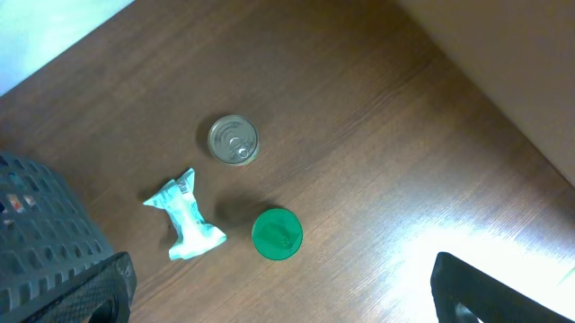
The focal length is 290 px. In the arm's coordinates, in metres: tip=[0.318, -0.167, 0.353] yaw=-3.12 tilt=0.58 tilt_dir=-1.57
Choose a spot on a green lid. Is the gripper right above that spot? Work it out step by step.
Green lid: at (278, 231)
Spot straight below the gripper: (282, 222)
Error right in the picture ≈ -0.004 m
Error up in the picture ≈ -0.013 m
Picture right, in the arm's axes = (cos(yaw), sin(yaw)) = (cos(-3.12), sin(-3.12)) = (-1.000, -0.022)
Picture up, in the arm's axes = (-sin(yaw), cos(yaw)) = (0.022, -1.000)
Move = error right × picture right + error up × picture up = -0.004 × (-1.000, -0.022) + (-0.013) × (0.022, -1.000) = (0.004, 0.013) m
Target = tip + move = (0.318, -0.167) + (0.004, 0.013) = (0.322, -0.154) m
Distance to move = √(0.004² + 0.013²) = 0.014 m
Lined up (within 0.02 m)? 0.014 < 0.02, so yes
